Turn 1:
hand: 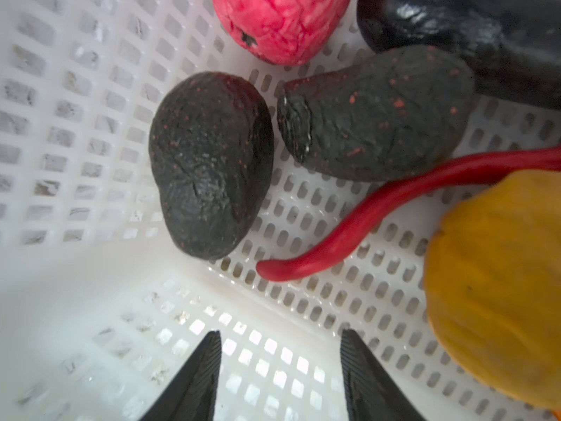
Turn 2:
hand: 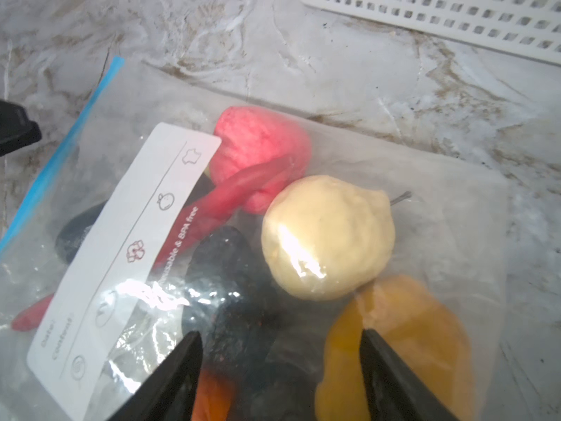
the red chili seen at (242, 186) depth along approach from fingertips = 5 cm
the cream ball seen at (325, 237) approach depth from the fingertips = 3 cm
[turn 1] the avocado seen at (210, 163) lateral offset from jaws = 3 cm left
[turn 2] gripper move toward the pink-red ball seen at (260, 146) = 1 cm left, 6 cm up, 7 cm forward
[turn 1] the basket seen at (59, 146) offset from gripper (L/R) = 9 cm left
